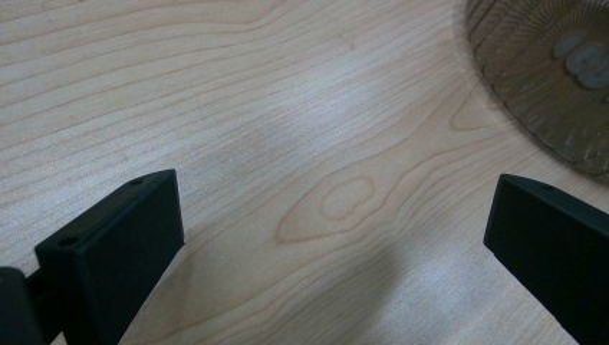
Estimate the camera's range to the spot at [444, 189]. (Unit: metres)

Estimated at 0.131 metres.

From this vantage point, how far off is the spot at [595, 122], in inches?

Looks like 5.0 inches.

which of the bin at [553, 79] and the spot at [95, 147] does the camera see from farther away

The bin at [553, 79], it's more distant.

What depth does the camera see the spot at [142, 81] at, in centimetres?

Maybe 12.4 centimetres.

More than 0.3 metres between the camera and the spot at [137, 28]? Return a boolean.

false

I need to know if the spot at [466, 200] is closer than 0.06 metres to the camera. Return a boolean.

false

